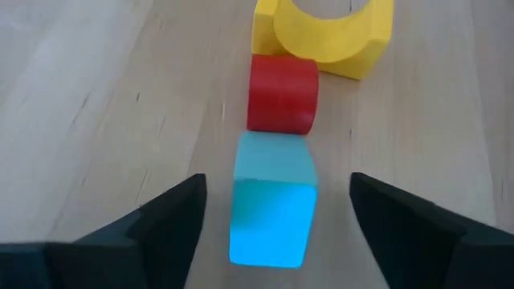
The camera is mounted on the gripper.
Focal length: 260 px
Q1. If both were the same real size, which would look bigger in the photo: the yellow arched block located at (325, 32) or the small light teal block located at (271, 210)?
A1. The small light teal block.

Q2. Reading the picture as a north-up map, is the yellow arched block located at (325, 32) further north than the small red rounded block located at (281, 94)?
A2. Yes.

